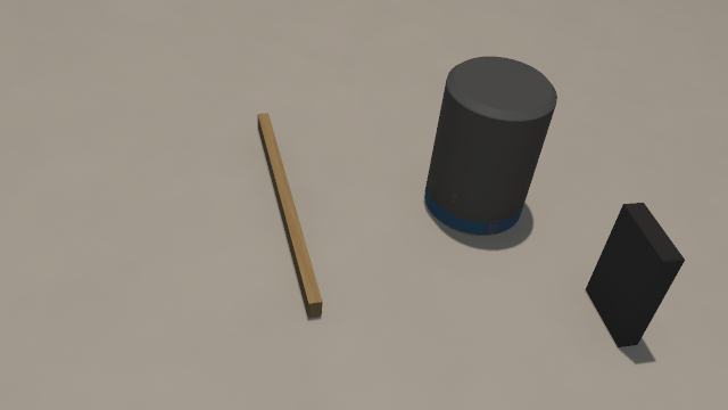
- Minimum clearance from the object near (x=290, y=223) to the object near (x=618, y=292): 7.2 inches
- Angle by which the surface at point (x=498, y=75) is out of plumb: 90 degrees
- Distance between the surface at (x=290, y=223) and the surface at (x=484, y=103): 6.1 inches
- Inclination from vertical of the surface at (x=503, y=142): 0 degrees
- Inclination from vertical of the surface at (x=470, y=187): 0 degrees
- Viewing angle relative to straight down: 48 degrees
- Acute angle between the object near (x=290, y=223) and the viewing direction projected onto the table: 20 degrees
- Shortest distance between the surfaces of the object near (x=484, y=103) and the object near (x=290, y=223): 3.9 inches
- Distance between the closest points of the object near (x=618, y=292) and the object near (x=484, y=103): 2.7 inches
